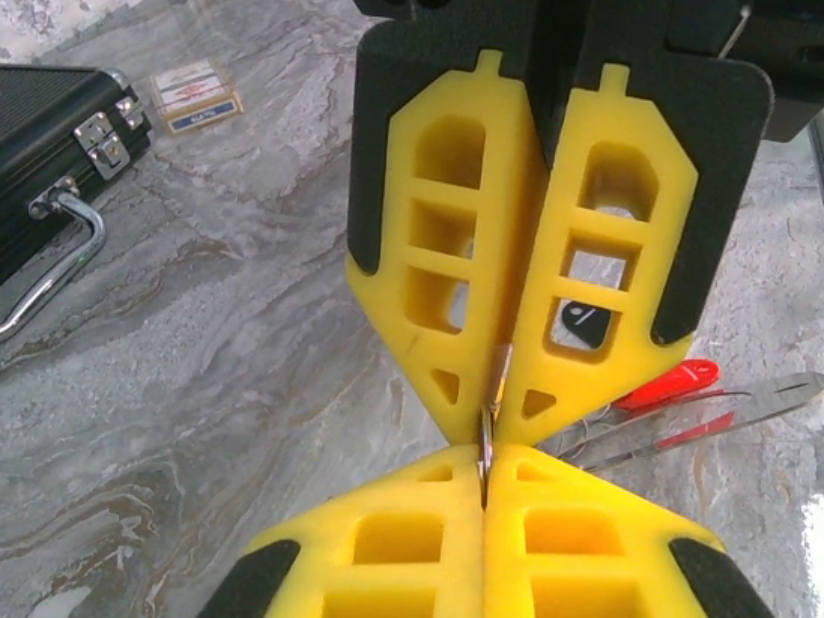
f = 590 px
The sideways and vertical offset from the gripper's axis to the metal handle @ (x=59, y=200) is 26.1 centimeters to the left and 5.3 centimeters down.
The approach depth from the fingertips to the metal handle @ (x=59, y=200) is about 27.1 centimeters.
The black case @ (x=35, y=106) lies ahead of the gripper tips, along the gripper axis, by 31.2 centimeters.
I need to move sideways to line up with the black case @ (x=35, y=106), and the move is 28.8 centimeters to the left.
